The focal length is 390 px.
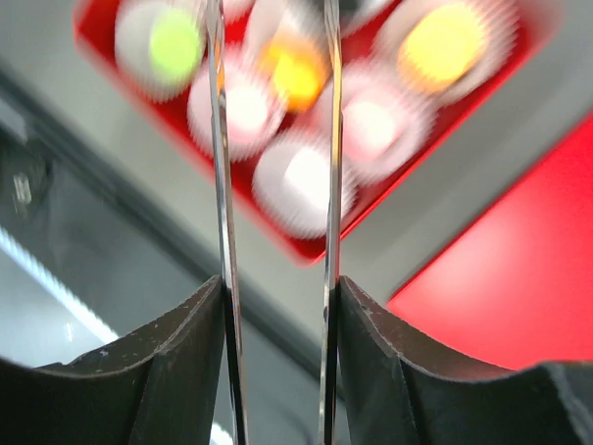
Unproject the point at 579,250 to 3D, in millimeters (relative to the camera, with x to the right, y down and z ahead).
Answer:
(205, 20, 278)

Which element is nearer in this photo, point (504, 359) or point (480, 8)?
point (480, 8)

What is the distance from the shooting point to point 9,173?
15.38 inches

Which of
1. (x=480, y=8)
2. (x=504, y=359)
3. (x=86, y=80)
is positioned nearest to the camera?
(x=480, y=8)

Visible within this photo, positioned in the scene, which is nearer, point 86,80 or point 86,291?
point 86,80

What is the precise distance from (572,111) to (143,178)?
0.349m

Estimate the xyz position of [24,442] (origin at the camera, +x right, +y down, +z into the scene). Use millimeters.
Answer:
(-27, 22, 37)

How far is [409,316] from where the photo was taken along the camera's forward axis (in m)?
0.320

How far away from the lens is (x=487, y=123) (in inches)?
10.95

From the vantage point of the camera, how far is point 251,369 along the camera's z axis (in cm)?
36.6

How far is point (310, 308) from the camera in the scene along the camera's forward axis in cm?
34.4

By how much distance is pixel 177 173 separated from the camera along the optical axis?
35.0 cm

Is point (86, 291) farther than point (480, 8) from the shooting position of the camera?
Yes

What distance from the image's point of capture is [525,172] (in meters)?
0.278

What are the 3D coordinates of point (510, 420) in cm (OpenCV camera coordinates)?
(2.2, 2.1, 4.0)

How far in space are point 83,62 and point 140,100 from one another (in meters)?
0.108

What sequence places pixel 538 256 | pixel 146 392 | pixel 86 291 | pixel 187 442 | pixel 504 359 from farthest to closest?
pixel 86 291, pixel 504 359, pixel 538 256, pixel 187 442, pixel 146 392

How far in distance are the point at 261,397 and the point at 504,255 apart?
25.3 cm

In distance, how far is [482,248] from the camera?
295 millimetres

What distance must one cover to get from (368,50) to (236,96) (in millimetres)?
105

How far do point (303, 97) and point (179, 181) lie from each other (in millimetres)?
143

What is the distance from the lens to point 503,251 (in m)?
0.291

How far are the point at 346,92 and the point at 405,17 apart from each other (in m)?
0.062
